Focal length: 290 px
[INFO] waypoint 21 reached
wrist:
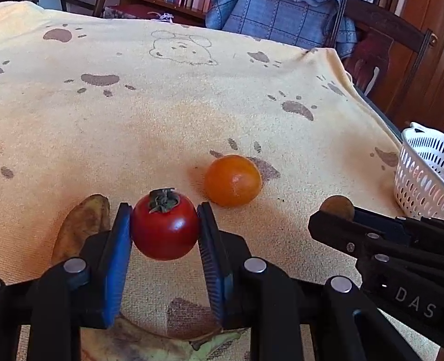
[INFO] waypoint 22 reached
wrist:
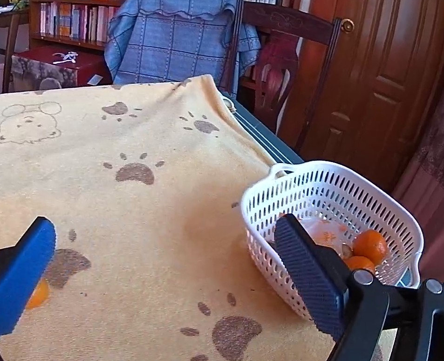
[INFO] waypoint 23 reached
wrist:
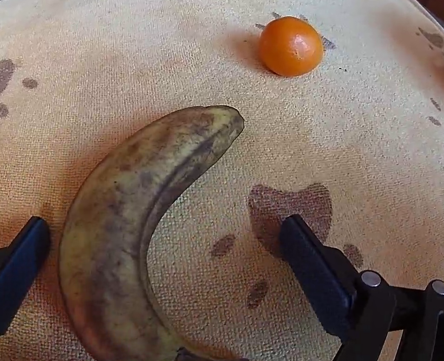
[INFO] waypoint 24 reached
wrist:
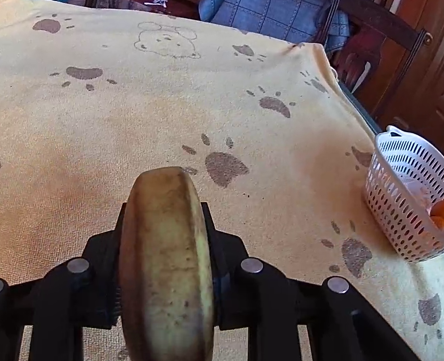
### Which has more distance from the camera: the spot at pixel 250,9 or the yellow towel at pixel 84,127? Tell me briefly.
The spot at pixel 250,9 lies farther out.

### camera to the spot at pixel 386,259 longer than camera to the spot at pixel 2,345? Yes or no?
Yes.

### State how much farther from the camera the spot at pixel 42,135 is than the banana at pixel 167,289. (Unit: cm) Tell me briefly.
By about 13.4 cm.

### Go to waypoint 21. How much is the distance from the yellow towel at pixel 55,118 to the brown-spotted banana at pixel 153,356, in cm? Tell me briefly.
~20.0 cm

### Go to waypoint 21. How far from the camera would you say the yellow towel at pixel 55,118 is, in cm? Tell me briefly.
Around 20.9 cm.

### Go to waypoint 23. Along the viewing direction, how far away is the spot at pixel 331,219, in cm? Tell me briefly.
About 13.0 cm.

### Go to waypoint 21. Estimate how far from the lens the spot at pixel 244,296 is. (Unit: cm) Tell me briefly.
Estimated at 7.6 cm.

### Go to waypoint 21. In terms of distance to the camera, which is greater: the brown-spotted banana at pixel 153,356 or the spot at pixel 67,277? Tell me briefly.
The brown-spotted banana at pixel 153,356, by depth.

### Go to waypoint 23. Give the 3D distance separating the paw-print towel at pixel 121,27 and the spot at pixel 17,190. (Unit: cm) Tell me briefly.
Close to 13.3 cm.

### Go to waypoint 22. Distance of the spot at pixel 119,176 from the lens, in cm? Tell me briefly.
Roughly 31.8 cm from the viewpoint.

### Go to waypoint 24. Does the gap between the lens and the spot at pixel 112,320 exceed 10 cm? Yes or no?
No.

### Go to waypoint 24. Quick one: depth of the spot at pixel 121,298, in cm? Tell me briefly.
Close to 7.5 cm.

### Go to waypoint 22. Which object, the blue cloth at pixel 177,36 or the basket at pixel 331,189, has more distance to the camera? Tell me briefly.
Looks like the blue cloth.

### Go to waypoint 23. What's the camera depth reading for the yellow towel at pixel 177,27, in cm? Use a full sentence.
The camera is 17.8 cm from the yellow towel at pixel 177,27.

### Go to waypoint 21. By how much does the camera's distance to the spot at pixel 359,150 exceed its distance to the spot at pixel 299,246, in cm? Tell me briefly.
13.5 cm.

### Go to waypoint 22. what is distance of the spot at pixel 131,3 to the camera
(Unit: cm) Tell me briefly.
Estimated at 99.5 cm.

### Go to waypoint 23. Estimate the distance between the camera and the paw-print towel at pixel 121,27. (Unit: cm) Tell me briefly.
Looks like 17.0 cm.

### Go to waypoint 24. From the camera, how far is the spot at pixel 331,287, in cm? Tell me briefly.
Maybe 7.8 cm.

